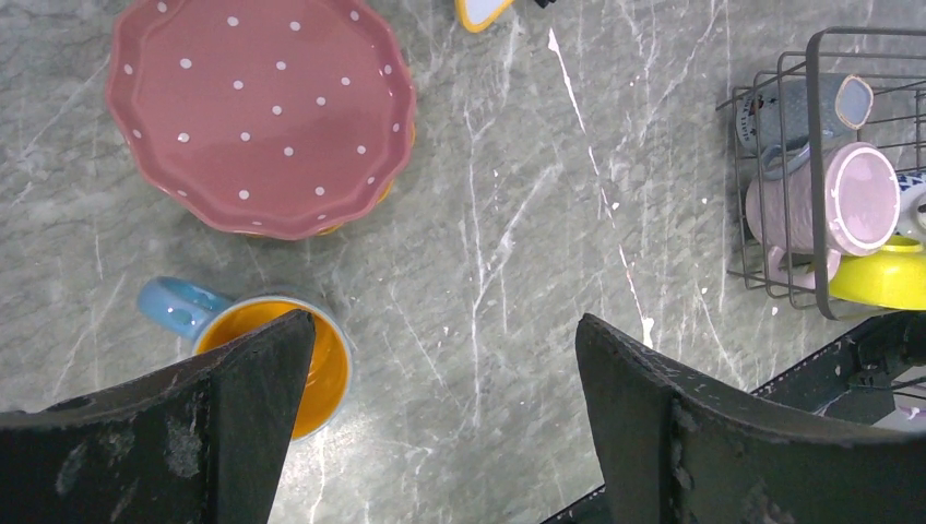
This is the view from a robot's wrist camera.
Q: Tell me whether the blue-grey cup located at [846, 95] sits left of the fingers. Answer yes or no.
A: No
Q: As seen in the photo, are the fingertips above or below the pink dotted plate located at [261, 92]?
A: Below
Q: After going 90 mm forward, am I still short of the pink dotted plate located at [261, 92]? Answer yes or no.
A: Yes
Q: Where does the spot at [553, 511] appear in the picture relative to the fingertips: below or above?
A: Below
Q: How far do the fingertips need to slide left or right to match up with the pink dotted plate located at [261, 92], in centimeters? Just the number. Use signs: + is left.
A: 13.7
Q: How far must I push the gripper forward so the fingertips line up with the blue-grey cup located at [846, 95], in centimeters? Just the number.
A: 28.6
